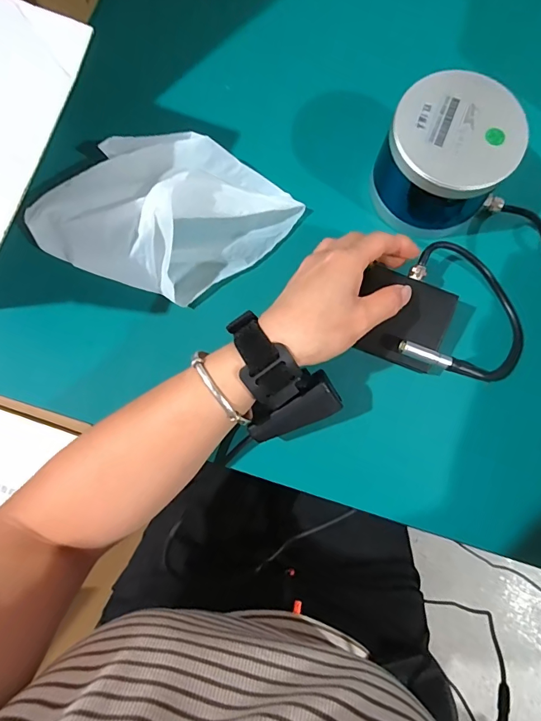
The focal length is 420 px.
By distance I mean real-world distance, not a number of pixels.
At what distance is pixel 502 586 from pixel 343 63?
115.3cm

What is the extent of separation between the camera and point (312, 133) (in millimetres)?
408

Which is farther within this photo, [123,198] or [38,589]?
[123,198]

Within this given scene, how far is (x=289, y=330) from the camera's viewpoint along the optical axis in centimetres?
26.8

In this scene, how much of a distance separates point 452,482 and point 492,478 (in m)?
0.036

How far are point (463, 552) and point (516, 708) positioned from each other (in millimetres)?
399

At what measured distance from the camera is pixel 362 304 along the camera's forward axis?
0.282 meters

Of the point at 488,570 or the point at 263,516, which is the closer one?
the point at 263,516

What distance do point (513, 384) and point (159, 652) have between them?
0.333m

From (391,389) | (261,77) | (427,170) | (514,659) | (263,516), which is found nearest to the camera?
(427,170)

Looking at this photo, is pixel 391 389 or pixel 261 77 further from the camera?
pixel 261 77

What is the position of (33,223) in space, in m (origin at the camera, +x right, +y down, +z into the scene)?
(-0.194, -0.111, 0.342)

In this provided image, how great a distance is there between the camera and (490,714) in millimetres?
980

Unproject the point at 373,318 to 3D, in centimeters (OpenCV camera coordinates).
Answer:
(7.0, -2.9, 28.5)

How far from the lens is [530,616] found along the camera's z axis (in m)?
1.013

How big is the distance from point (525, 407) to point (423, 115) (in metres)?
0.248

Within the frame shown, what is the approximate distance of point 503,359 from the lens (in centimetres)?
34.9

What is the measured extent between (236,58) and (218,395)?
0.346 meters

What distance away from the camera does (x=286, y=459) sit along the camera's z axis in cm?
34.3

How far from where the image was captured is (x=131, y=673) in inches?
9.42

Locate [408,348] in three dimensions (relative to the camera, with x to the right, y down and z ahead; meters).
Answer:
(0.106, -0.009, 0.319)

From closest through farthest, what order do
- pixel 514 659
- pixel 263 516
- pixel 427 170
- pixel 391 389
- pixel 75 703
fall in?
pixel 75 703, pixel 427 170, pixel 391 389, pixel 263 516, pixel 514 659

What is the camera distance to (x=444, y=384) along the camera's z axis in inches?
13.99
